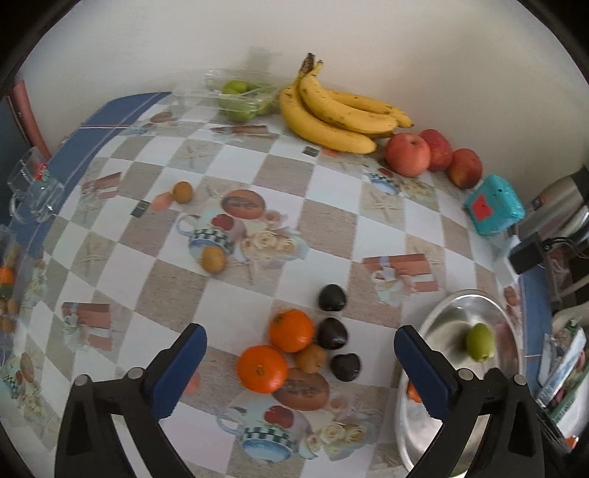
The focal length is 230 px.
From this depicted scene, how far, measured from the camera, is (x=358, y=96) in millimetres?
283

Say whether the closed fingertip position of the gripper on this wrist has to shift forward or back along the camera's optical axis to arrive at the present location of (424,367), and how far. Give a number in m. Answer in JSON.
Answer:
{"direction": "back", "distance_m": 0.056}

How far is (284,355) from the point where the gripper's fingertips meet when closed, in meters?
0.07

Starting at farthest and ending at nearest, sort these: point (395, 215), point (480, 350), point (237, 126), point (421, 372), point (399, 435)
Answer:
point (237, 126), point (395, 215), point (480, 350), point (399, 435), point (421, 372)

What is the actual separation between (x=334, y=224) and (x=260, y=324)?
0.13 meters

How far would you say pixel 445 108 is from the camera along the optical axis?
290 mm

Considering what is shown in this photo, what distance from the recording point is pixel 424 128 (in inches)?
13.46

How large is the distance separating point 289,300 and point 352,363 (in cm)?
8.1

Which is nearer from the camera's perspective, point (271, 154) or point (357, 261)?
point (357, 261)

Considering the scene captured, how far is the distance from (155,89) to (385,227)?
0.61 metres

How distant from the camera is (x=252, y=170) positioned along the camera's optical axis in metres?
0.27

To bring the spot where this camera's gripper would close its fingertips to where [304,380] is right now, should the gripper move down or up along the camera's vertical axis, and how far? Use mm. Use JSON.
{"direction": "down", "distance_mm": 72}

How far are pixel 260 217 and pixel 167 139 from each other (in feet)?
0.72

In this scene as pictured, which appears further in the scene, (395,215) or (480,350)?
(395,215)

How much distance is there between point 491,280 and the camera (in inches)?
10.09

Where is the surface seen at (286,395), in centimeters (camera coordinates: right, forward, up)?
(-1.0, 17.0, -11.7)

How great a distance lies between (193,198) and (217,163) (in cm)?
6.3

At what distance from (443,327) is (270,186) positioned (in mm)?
261

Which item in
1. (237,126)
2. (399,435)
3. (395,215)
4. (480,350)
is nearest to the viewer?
(399,435)

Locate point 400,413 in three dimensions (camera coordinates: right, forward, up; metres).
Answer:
(0.086, 0.143, -0.130)

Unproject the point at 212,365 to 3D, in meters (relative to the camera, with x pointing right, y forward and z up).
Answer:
(-0.075, 0.172, -0.093)

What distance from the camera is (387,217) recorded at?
265 millimetres

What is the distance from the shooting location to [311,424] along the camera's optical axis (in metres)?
0.16

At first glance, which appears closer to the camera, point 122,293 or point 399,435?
point 399,435

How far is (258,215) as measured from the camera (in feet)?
0.79

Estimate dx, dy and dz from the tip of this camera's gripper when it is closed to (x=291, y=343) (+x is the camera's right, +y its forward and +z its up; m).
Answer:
(-0.005, 0.035, -0.030)

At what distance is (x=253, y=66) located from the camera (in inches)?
12.40
